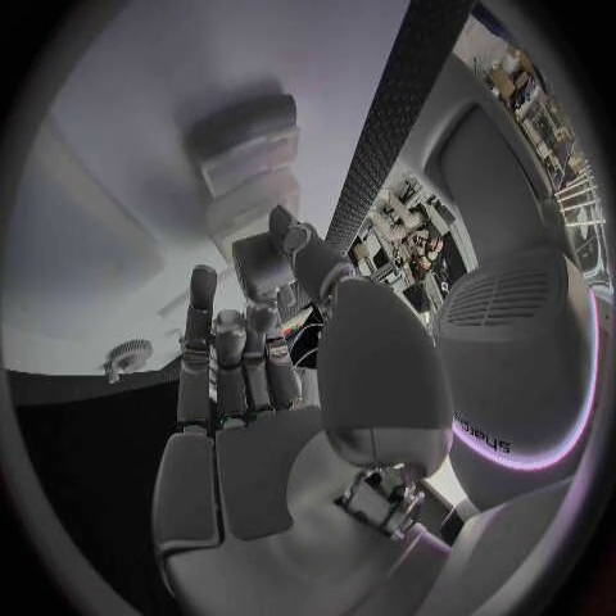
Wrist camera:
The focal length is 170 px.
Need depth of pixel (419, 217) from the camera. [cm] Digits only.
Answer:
179.6
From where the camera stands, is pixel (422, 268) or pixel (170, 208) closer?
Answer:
pixel (170, 208)
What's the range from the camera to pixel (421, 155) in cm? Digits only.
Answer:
21.3
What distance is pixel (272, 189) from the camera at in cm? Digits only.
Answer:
10.6
